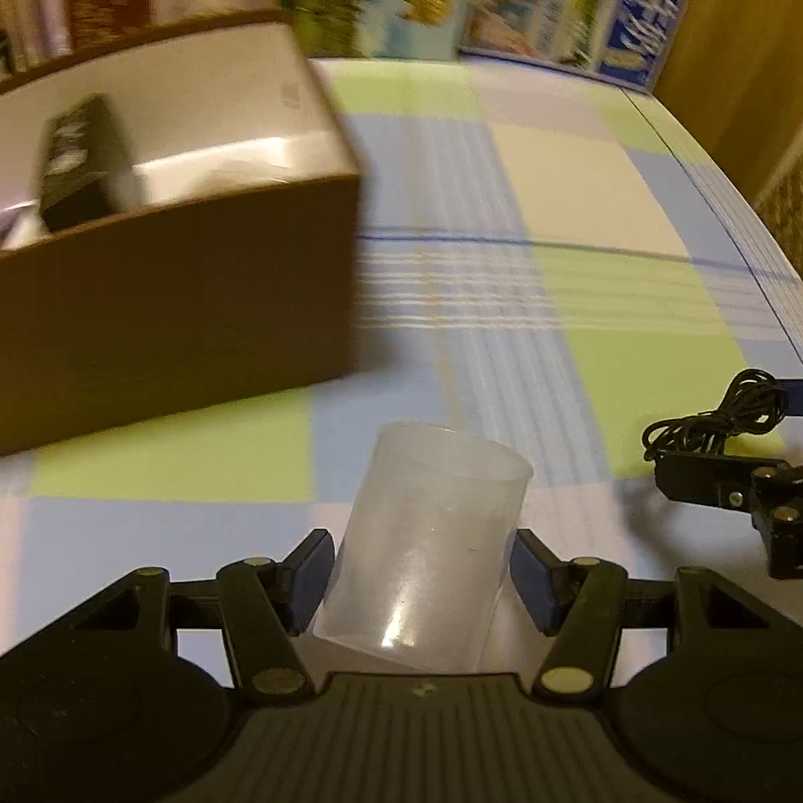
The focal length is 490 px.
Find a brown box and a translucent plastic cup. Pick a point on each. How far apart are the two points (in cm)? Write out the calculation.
Brown box: pixel (180, 305), depth ~ 15.6 cm
Translucent plastic cup: pixel (422, 559), depth ~ 12.8 cm
Gap across the image ~ 11.6 cm
Depth gap = 15.6 - 12.8 = 2.8 cm
Straight-line distance = sqrt(gap across the image**2 + depth gap**2) = sqrt(11.6**2 + 2.8**2) = 11.9 cm
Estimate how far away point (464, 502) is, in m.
0.135
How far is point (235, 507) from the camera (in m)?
0.193
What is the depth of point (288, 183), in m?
0.132
